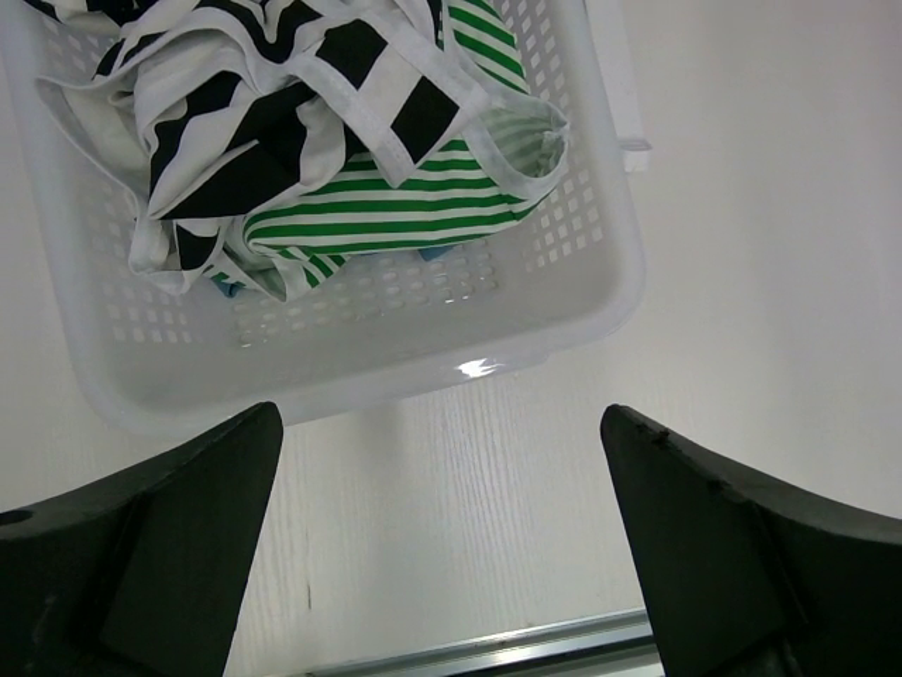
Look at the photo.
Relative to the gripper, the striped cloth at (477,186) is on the right.
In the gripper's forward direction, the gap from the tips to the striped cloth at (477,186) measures 153 mm.
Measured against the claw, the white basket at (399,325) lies left.
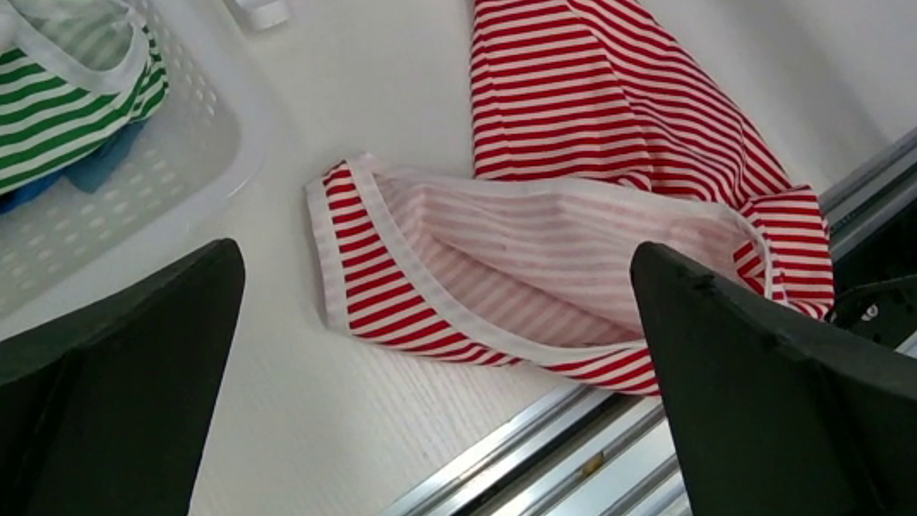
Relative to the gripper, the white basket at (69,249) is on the left.
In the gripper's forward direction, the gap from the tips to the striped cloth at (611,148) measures 227 mm.
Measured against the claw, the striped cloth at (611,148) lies right.
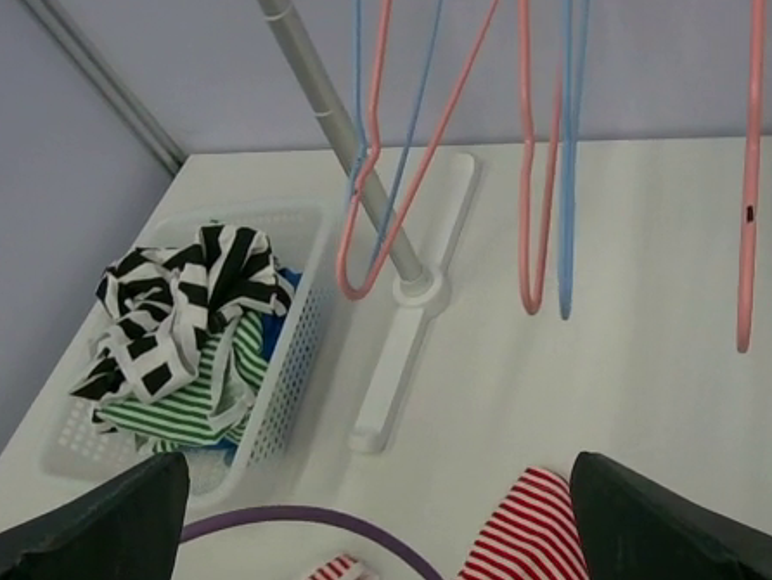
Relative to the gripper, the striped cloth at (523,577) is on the right.
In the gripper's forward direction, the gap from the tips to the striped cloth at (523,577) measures 133 mm.
